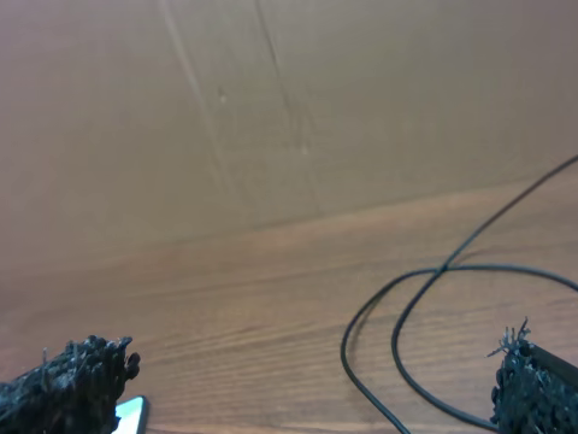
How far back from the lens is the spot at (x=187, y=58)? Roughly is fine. 596mm
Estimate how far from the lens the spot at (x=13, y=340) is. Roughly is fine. 623mm
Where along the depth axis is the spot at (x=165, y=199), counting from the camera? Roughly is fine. 726mm
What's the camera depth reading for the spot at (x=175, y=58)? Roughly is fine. 601mm
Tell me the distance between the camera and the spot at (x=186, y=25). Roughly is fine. 575mm
